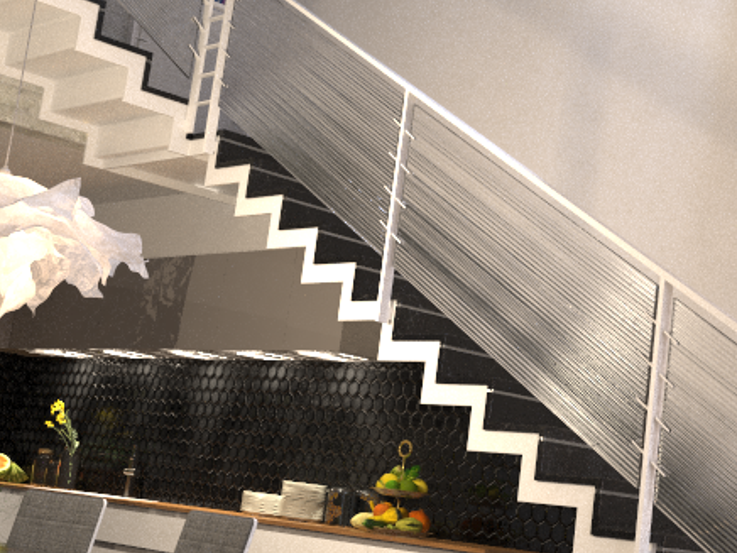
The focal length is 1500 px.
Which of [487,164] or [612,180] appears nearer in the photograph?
[487,164]

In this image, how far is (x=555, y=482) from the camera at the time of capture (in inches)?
211

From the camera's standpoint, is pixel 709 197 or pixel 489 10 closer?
pixel 709 197

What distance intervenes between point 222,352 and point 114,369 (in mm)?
1547

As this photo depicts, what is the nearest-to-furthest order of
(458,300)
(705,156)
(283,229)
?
(458,300)
(705,156)
(283,229)

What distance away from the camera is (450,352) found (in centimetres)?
593

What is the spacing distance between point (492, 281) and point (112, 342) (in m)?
3.71

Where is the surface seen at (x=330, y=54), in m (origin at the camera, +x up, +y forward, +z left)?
(1.00, 6.80, 0.17)

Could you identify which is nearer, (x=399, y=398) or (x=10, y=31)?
(x=399, y=398)

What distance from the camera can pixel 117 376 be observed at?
30.8 feet

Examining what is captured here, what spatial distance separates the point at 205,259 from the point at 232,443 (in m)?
1.02

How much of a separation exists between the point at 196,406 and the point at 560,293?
3717 mm

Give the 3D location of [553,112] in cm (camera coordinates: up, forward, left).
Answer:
(77, 699, -87)

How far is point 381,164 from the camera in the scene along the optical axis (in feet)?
20.9

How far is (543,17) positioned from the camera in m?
7.17

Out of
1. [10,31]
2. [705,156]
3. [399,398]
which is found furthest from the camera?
[10,31]

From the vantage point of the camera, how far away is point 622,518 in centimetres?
524

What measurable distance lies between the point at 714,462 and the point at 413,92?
88.2 inches

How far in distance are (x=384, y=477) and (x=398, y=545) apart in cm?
48

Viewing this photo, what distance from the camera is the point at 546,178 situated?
6939 millimetres

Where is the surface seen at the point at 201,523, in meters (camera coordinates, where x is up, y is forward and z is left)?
(-0.89, 5.52, 0.59)

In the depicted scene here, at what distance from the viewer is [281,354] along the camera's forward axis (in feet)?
25.7

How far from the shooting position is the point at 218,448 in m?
8.45
